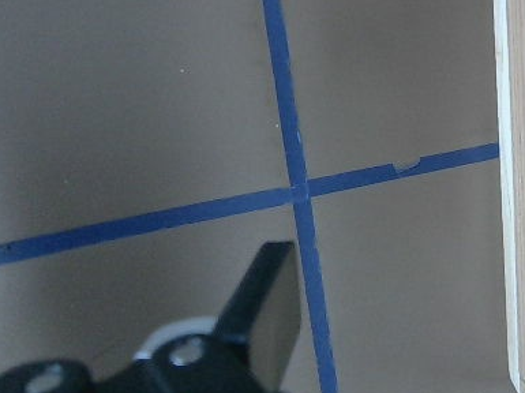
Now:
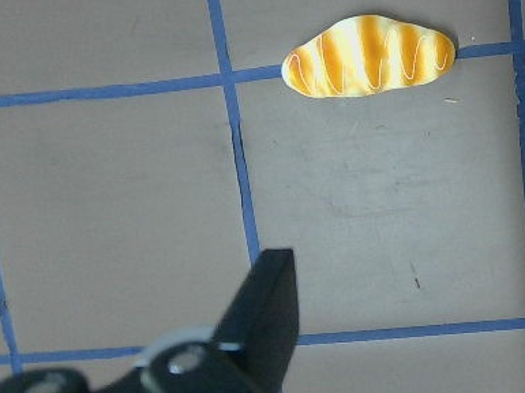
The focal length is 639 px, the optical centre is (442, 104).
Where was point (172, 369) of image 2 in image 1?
on the gripper
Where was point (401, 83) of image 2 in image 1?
out of view
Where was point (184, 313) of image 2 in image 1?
out of view
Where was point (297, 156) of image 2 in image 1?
out of view
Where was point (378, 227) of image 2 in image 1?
out of view
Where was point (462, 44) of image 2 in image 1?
out of view
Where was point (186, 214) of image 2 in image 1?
out of view
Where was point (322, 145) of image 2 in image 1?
out of view
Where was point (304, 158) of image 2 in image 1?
out of view
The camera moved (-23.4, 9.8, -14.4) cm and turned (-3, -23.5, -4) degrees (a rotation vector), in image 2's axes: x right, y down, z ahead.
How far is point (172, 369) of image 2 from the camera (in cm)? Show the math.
In image 1: it moves with the camera, so can't triangulate
Depth by eye ≈ 9.5 cm
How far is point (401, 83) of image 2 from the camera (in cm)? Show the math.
In image 1: out of view, so can't triangulate
Depth by eye ≈ 49.5 cm
